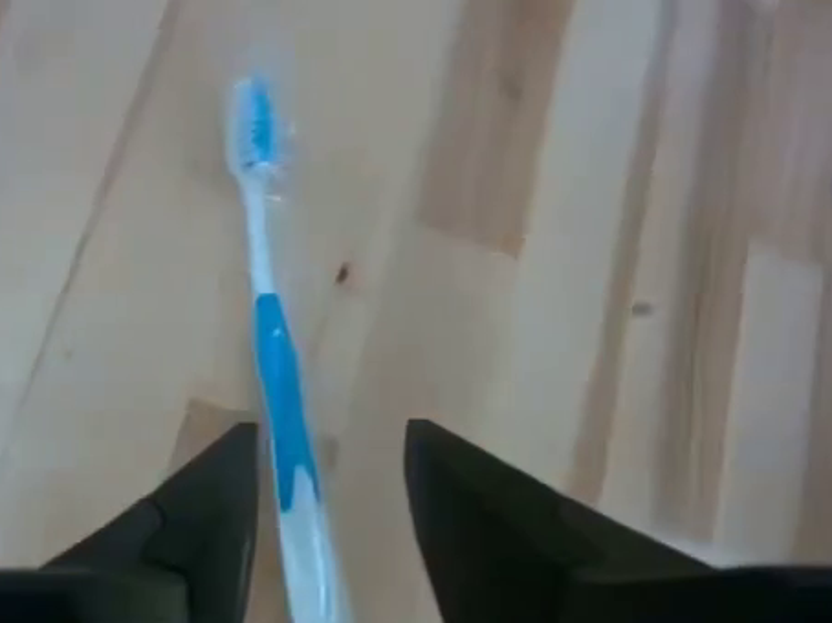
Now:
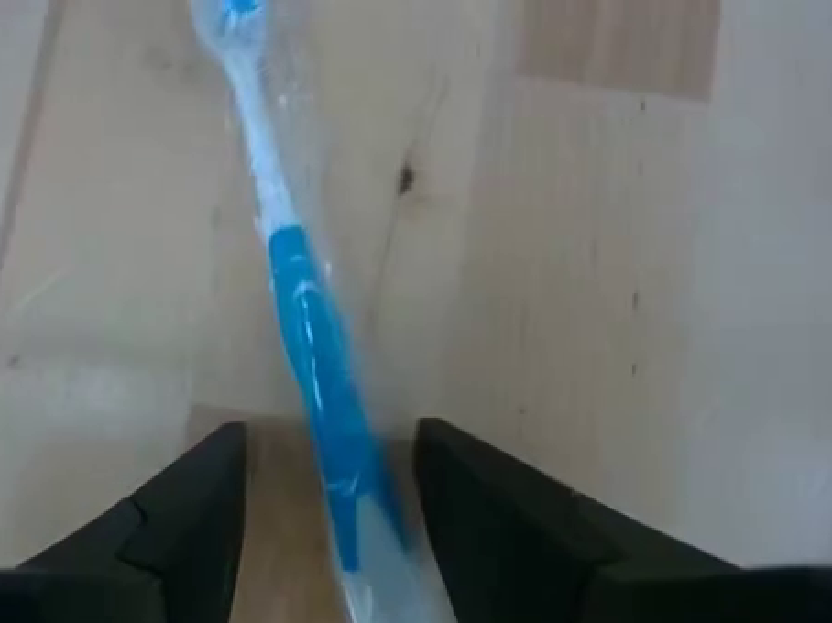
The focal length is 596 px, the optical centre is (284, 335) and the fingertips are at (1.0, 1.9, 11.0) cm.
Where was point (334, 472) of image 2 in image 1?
[278, 449]
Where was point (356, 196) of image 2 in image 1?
[312, 282]
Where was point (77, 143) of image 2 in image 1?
[135, 216]
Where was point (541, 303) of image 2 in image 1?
[414, 364]
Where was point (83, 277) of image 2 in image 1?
[126, 304]
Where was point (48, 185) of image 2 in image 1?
[111, 239]
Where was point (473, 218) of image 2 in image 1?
[380, 305]
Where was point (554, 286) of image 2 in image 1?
[423, 355]
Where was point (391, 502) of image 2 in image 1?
[313, 472]
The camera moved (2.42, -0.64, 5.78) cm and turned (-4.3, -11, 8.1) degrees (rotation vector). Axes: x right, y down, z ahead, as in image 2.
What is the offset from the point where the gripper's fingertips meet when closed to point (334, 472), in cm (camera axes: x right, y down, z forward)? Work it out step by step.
Same point in image 1: (278, 449)
Lens distortion: small
Without the rotation = (278, 449) rotated by (4.3, 11, -8.1) degrees = (406, 396)
Shift in y = 396 - 472 = -76 px
Pixels from centre = 396 - 335 = 61 px
Depth = (focal length * move down - pixels from centre * move ahead) / shift = (596 * (-0.64) - 61 * 5.78) / (-76) = (-381.44 - 352.58) / (-76) = -734.02 / (-76) = 9.7 cm
Right of the camera = (x - centre x) * depth / focal length = (334 - 284) * 9.7 / 596 = 0.8 cm
Down from the camera = (y - centre y) * depth / focal length = (472 - 335) * 9.7 / 596 = 2.2 cm
Offset = (right, down, depth) - fingertips = (0.8, 2.2, 9.7) - (1.0, 1.9, 11.0) = (-0.2, 0.3, -1.3) cm
If I closed now, would that point be between the fingertips? yes
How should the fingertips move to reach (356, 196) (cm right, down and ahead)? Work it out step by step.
Same point in image 1: (312, 282)
Lens distortion: small
Without the rotation = (312, 282) rotated by (4.3, 11, -8.1) degrees = (418, 223)
Shift in x = 418 - 356 = 62 px
Pixels from centre = 418 - 284 = 134 px
Depth = (focal length * move right - pixels from centre * move ahead) / shift = (596 * 2.42 - 134 * 5.78) / 62 = (1442.32 - 774.52) / 62 = 667.8 / 62 = 10.8 cm
Right of the camera = (x - centre x) * depth / focal length = (356 - 284) * 10.8 / 596 = 1.3 cm
Down from the camera = (y - centre y) * depth / focal length = (196 - 335) * 10.8 / 596 = -2.5 cm
Offset = (right, down, depth) - fingertips = (1.3, -2.5, 10.8) - (1.0, 1.9, 11.0) = (0.3, -4.4, -0.2) cm
If I closed now, would that point be between the fingertips? no
